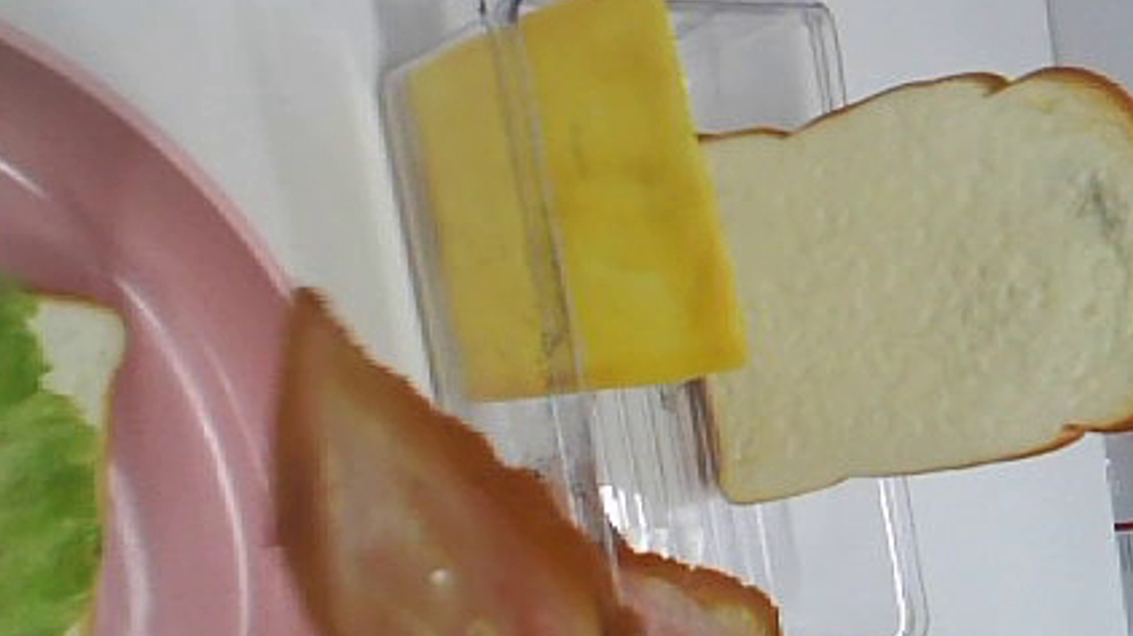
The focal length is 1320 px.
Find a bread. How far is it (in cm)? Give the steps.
Pixel: (967, 280)
Edge pixels: (908, 88), (971, 464)
Size in the image = √((971 - 908)² + (464 - 88)²) = 381 px
True size ≈ 10.0 cm
Depth = focal length × true size / size in the image = 1320 × 10.0 / 381 = 34.6 cm
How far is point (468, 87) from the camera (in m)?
0.292
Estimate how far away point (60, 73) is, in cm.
21.9
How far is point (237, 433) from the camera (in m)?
0.258
